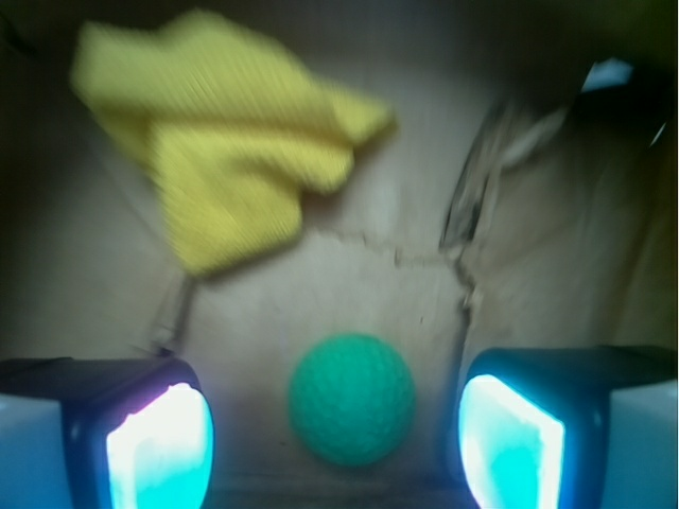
How far away from the viewer does the spot at pixel (331, 262) sit?
13.2 centimeters
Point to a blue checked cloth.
not found
How much distance separates the camera from the ball?
9.6 centimeters
distance camera the spot at pixel (32, 67)
13.1 centimeters
Give a pixel on the cloth, and its distance along the optical axis in cm.
(228, 148), 9.7 centimeters
